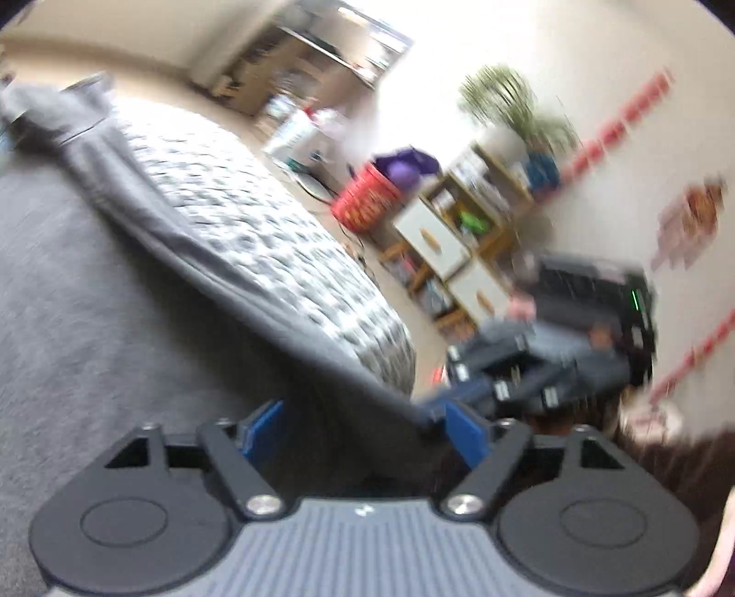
(1) Let me know whether the grey shirt at column 138, row 285 is farther from the camera than 20 inches. Answer in JSON.
Solution: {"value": false}
(2) Let me know whether the spot at column 424, row 43 is farther from the camera than 46 inches. Answer in JSON.
Solution: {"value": true}
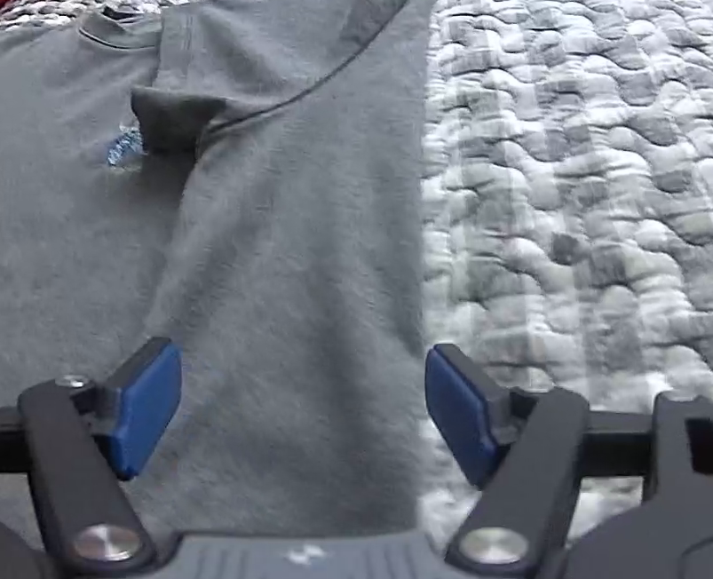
(3) Let me know whether the grey-and-white quilted bedspread at column 695, row 183 is farther from the camera than 3.6 inches. Answer in JSON.
Solution: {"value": true}
(4) Let me know whether the grey short-sleeved cotton T-shirt at column 49, row 245 is farther from the camera than 4 inches. Answer in JSON.
Solution: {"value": true}
